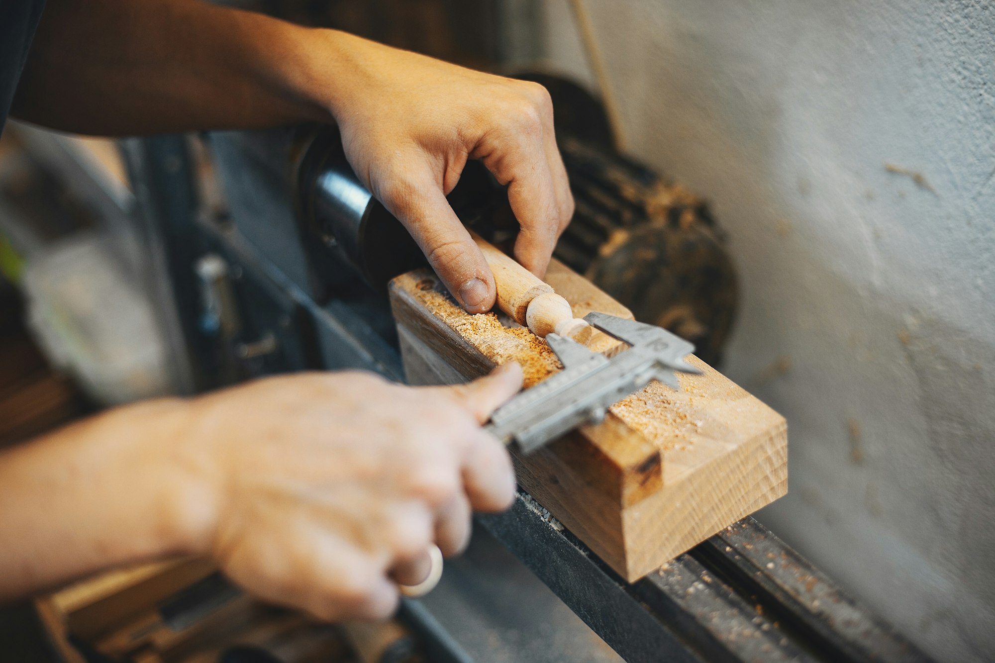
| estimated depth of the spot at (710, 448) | 40.4 centimeters |
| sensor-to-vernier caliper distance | 38.9 centimeters |
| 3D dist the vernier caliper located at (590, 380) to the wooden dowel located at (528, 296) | 8.7 centimeters |
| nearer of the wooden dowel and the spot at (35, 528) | the spot at (35, 528) |
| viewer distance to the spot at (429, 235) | 47.9 centimeters |
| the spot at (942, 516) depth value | 68.1 centimeters |
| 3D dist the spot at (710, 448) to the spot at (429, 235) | 17.2 centimeters |
